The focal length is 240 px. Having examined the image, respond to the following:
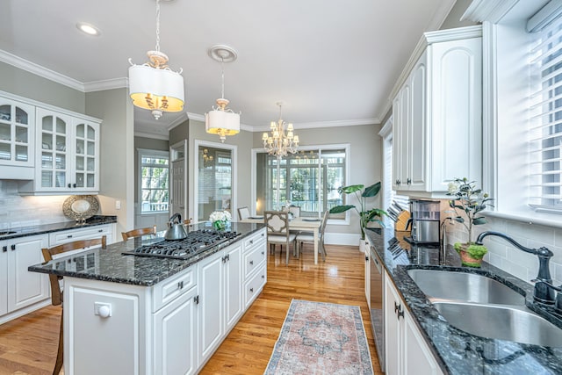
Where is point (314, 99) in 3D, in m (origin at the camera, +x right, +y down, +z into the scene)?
(0.61, -1.58, 4.23)

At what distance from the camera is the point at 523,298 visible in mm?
1064

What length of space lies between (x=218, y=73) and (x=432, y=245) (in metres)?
3.24

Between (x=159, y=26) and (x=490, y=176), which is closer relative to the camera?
(x=490, y=176)

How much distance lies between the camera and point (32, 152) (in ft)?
9.21

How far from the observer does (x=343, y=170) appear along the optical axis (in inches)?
226

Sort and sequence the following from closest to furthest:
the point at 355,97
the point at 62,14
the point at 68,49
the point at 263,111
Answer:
1. the point at 62,14
2. the point at 68,49
3. the point at 355,97
4. the point at 263,111

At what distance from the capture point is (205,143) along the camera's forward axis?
5352mm

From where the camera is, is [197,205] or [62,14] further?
[197,205]

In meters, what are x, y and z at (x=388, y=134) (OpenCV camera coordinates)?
(2.09, -1.02, 4.57)

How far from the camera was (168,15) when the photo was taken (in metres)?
2.14

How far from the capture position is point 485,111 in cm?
144

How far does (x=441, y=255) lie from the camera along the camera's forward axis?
174 centimetres

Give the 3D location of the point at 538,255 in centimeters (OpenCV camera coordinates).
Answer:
(110, 29, 100)

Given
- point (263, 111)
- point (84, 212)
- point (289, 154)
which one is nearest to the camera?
point (84, 212)

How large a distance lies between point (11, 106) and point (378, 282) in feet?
13.7

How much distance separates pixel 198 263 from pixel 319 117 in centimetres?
448

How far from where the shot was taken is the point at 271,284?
3.38 m

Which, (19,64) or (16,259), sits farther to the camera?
(19,64)

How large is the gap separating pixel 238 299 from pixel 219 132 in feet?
5.76

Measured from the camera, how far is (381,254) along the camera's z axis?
1.81 metres

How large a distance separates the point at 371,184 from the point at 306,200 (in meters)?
1.58

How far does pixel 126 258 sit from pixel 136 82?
1.19m
